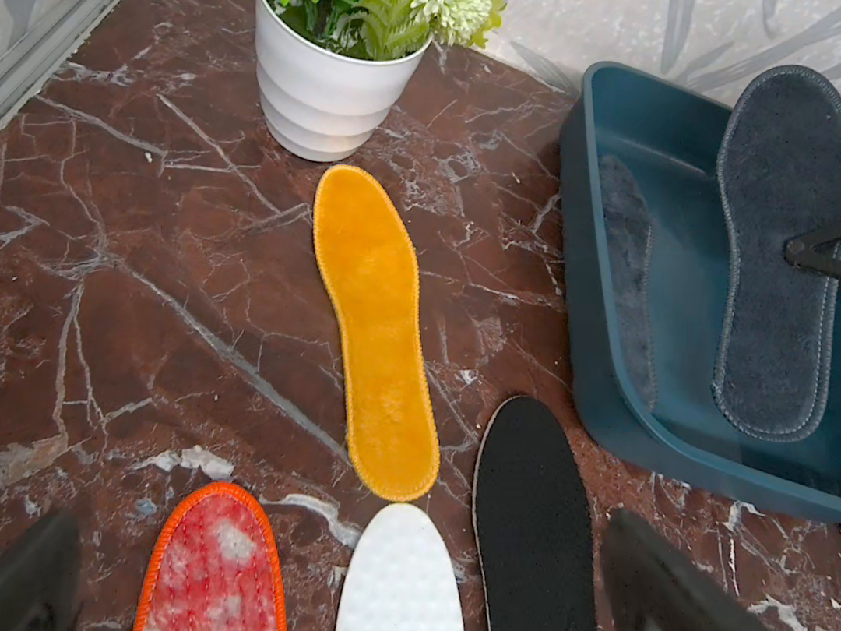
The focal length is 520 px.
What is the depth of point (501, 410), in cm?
35.8
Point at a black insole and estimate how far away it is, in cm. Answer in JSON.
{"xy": [532, 518], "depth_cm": 32.5}
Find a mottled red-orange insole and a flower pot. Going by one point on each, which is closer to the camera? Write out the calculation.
Mottled red-orange insole: at (210, 622), depth ≈ 25.7 cm
Flower pot: at (329, 96), depth ≈ 35.9 cm
Compare the depths: 25.7 < 35.9
Closer: mottled red-orange insole
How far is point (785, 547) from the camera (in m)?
0.369
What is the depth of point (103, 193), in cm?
36.7
